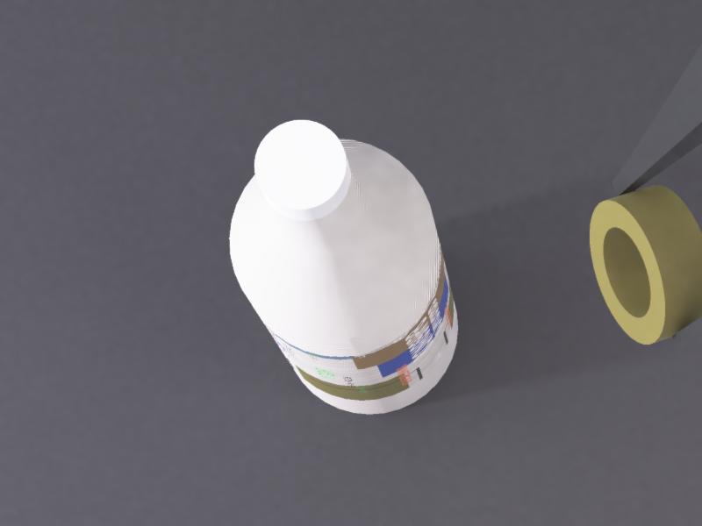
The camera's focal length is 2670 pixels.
[request] Is the bottle at (345, 268) less than 40 centimeters out from the lens?
(A) No (B) Yes
[reply] A
[request] Of the surface at (397, 15) and the surface at (633, 292), which lies nearer to the camera?
(A) the surface at (397, 15) (B) the surface at (633, 292)
[reply] B
[request] What is the distance between the bottle at (345, 268) and the surface at (435, 296), measured point to point?
(A) 1.4 centimeters (B) 8.9 centimeters (C) 2.6 centimeters (D) 4.9 centimeters
[reply] B
[request] Please report the distance between the lens and the surface at (383, 384).
(A) 108.3 centimeters (B) 518.1 centimeters (C) 236.9 centimeters
[reply] A
[request] Need to know the nearer one: the surface at (62, 255) or the surface at (435, 296).
(A) the surface at (435, 296) (B) the surface at (62, 255)
[reply] A
[request] Check: the surface at (352, 371) nearer than 50 centimeters to camera?
(A) No (B) Yes
[reply] A
[request] Is the camera more than 200 centimeters away from the surface at (278, 342)?
(A) No (B) Yes
[reply] A
[request] The surface at (383, 384) is how far from the surface at (62, 255)?
(A) 9.4 centimeters (B) 17.9 centimeters (C) 4.9 centimeters (D) 34.1 centimeters
[reply] B
